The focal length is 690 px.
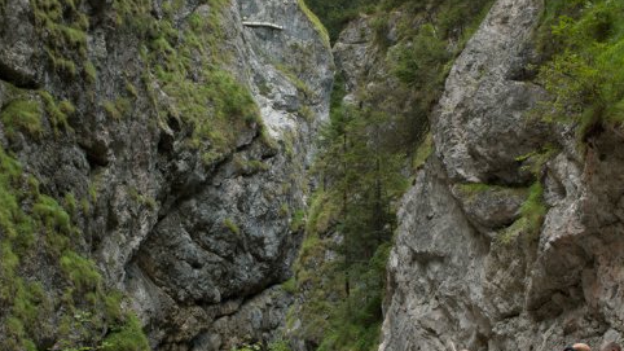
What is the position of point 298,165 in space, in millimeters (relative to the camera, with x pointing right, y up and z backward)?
(-990, 750, -51922)

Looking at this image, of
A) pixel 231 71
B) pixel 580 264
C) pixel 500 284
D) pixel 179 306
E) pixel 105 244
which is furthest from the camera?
pixel 231 71

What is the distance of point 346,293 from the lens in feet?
122

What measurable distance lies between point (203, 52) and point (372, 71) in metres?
10.9

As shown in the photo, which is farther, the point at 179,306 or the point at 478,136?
the point at 179,306

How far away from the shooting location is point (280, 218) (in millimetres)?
44931

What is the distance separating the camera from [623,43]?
1549 centimetres

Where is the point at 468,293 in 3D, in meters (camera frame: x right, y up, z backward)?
(5.36, -4.04, -23.25)

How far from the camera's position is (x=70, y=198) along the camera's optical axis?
77.1 feet

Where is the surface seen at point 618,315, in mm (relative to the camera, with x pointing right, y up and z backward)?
(6767, -3085, -14789)

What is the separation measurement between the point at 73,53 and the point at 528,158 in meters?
16.2

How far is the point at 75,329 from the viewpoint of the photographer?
2035cm

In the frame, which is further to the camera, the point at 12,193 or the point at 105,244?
the point at 105,244

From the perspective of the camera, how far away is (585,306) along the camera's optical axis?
1694 cm

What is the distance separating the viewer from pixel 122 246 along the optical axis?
1139 inches

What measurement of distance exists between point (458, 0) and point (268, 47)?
30353 millimetres

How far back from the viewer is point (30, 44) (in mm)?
22770

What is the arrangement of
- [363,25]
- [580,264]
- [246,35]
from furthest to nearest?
[363,25], [246,35], [580,264]

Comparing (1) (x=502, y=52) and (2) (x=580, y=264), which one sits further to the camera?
(1) (x=502, y=52)

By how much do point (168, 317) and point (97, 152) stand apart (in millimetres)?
12037

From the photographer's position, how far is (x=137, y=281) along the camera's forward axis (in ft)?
110

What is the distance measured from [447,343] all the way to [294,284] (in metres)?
22.5

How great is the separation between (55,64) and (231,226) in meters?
17.6
